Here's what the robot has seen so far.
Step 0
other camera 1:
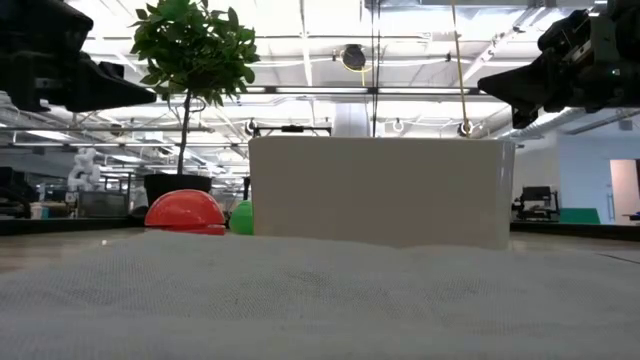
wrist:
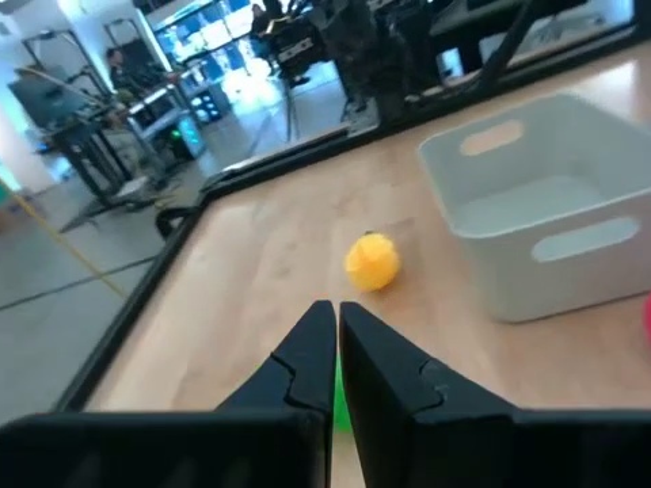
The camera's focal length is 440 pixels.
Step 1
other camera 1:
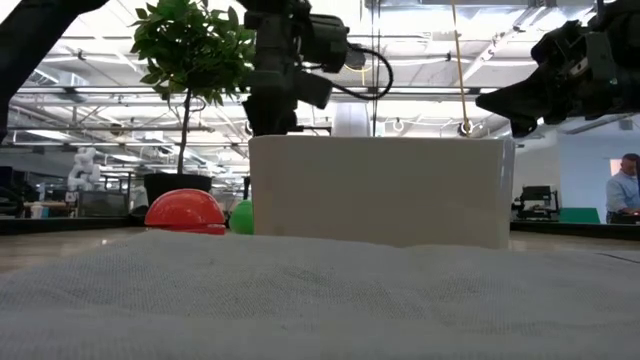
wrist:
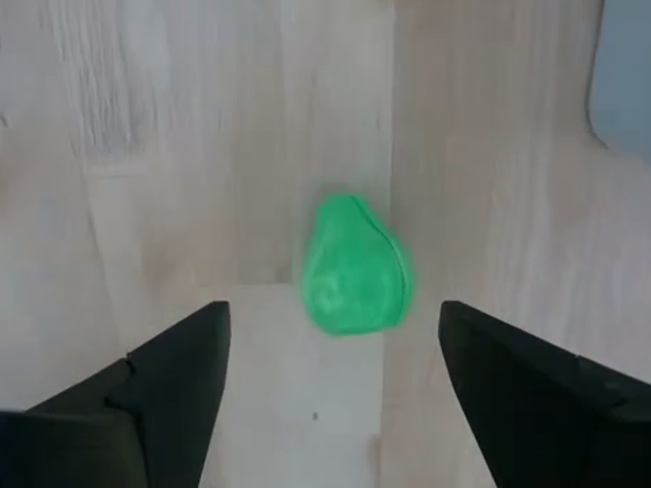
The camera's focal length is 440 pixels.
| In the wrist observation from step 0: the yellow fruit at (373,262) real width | 5 cm. |
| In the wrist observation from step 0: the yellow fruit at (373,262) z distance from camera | 37 cm. |
